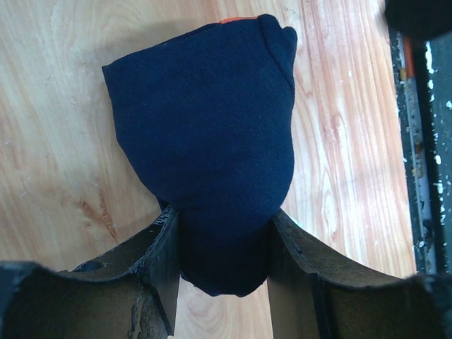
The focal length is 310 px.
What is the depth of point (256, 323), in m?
0.182
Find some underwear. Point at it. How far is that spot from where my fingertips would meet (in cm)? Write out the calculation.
Where the fingertips would meet: pixel (225, 208), depth ≈ 14.9 cm
Underwear: pixel (205, 127), depth ≈ 10.5 cm
Forward = object depth − fingertip depth = 10.5 − 14.9 = -4.4 cm
Right of the fingertips ≈ -0.6 cm
Down from the fingertips ≈ -3.3 cm
Total distance = √(forward² + right² + down²) = √((-4.4)² + (-0.6)² + (-3.3)²) = 5.5 cm
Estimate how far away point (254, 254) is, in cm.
12.3
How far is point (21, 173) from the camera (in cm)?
12.4
